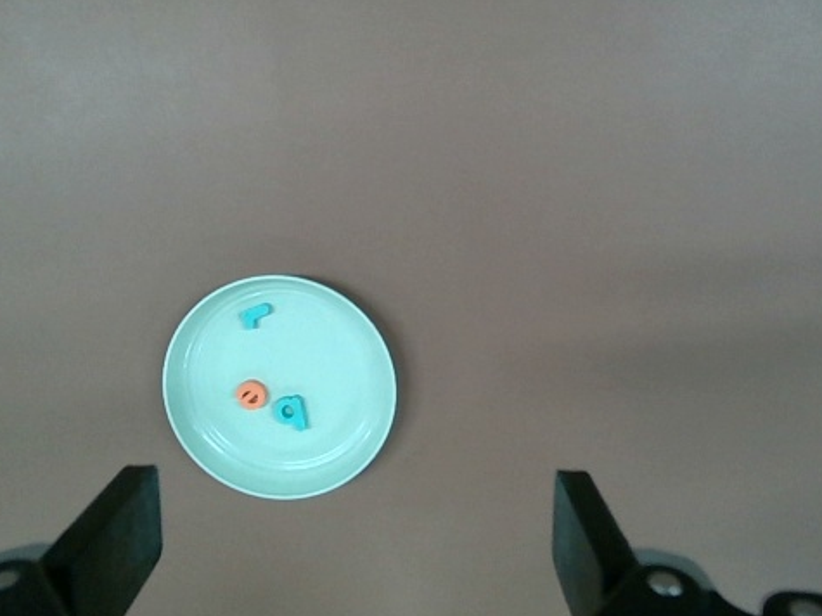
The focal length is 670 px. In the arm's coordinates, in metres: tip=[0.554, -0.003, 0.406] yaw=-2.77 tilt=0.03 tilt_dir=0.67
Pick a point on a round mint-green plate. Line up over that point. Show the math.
Round mint-green plate: pixel (317, 350)
Going straight down, the gripper lands at: (405, 251)
Offset right in the picture ≈ -0.077 m
Offset up in the picture ≈ -0.085 m
Picture right, in the arm's axes = (cos(yaw), sin(yaw)) = (cos(-2.77), sin(-2.77)) = (-0.932, -0.363)
Picture up, in the arm's axes = (-sin(yaw), cos(yaw)) = (0.363, -0.932)
Move = offset right × picture right + offset up × picture up = -0.077 × (-0.932, -0.363) + (-0.085) × (0.363, -0.932) = (0.041, 0.107) m
Goal = tip + move = (0.554, -0.003) + (0.041, 0.107) = (0.595, 0.104) m
Length of the move = √(0.041² + 0.107²) = 0.115 m
Already lined up (within 0.02 m)? 0.115 ≥ 0.02, so no
